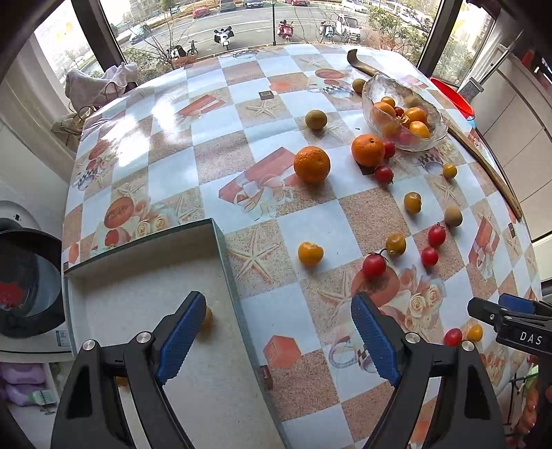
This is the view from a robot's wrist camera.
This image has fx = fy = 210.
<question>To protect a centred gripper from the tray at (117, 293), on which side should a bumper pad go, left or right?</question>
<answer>left</answer>
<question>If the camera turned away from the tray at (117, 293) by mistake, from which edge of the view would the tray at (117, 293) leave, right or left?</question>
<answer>left</answer>
